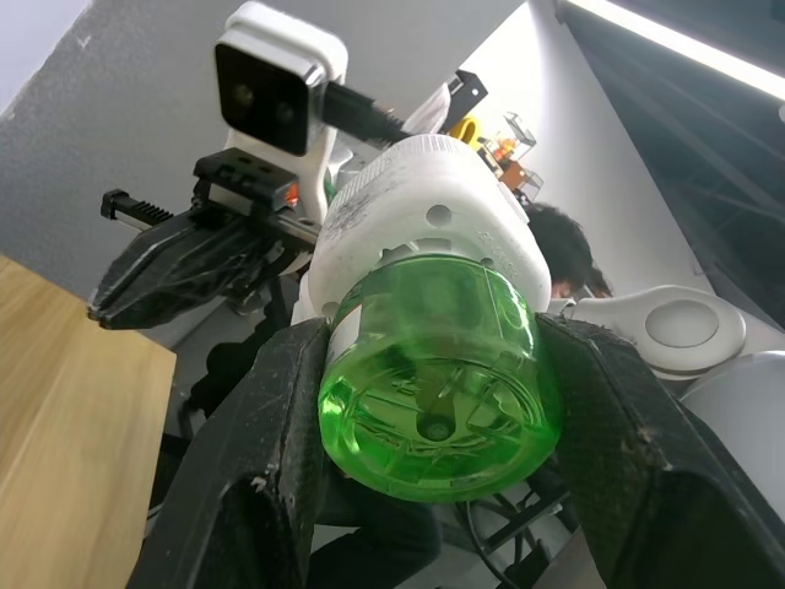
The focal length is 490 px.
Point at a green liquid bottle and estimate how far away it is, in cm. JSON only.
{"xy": [439, 410], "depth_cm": 8.6}
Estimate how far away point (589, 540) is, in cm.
7.2
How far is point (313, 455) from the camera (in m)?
0.078
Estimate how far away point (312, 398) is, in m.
0.080
